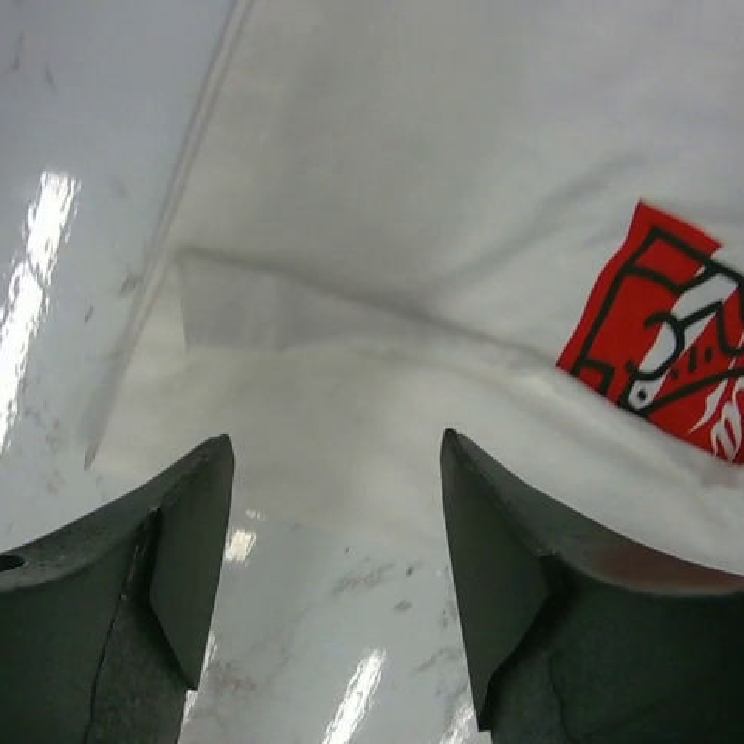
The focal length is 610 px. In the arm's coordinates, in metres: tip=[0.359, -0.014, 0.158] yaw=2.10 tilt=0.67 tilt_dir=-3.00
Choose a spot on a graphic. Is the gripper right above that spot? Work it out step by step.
Graphic: at (701, 347)
Where the gripper would land: (247, 334)
Offset right in the picture ≈ 0.275 m
Offset up in the picture ≈ -0.027 m
Picture right, in the arm's axes = (cos(yaw), sin(yaw)) = (cos(2.10), sin(2.10)) = (-0.505, 0.863)
Picture up, in the arm's axes = (-sin(yaw), cos(yaw)) = (-0.863, -0.505)
Move = offset right * picture right + offset up * picture up = 0.275 * (-0.505, 0.863) + (-0.027) * (-0.863, -0.505) = (-0.116, 0.251) m
Goal = tip + move = (0.359, -0.014) + (-0.116, 0.251) = (0.243, 0.237) m
Distance to move = sqrt((-0.116)^2 + 0.251^2) = 0.277 m
Lined up (within 0.02 m)? 0.277 >= 0.02, so no
